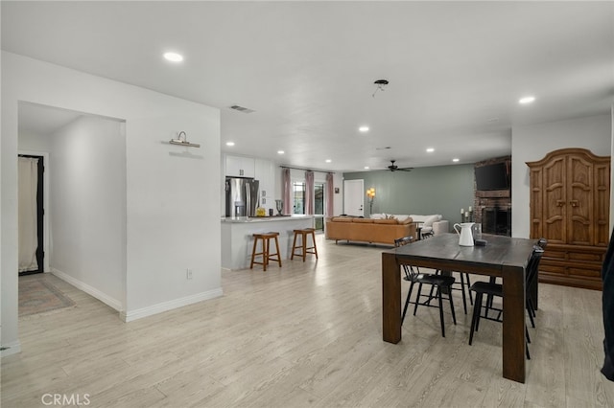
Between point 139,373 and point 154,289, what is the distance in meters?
1.35

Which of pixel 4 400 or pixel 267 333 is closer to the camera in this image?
pixel 4 400

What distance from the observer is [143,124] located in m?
3.52

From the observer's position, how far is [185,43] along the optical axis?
2494 millimetres

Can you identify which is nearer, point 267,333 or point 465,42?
point 465,42

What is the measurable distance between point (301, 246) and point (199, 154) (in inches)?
147

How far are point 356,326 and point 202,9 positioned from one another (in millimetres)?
3037

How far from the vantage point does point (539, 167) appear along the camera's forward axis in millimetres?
4871

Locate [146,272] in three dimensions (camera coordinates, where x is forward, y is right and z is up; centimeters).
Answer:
(354, -180, -77)

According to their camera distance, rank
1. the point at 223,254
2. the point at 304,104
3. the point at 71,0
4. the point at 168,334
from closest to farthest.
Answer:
the point at 71,0 → the point at 168,334 → the point at 304,104 → the point at 223,254

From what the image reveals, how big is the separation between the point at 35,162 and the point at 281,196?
6.54 m

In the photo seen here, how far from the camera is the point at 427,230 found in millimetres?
9922

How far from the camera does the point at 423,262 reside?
108 inches

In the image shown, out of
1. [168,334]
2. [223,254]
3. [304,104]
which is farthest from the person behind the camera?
[223,254]

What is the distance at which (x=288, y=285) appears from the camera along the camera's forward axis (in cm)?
479

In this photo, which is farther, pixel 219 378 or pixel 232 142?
pixel 232 142

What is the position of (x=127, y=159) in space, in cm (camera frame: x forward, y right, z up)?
(339, -193, 48)

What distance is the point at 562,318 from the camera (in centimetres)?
342

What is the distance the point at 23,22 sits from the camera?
2.21m

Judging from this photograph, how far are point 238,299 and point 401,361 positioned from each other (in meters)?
2.32

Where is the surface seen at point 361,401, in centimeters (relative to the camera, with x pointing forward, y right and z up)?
(203, 35, -128)

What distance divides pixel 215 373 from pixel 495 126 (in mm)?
5502

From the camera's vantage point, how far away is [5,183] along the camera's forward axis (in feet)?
8.58
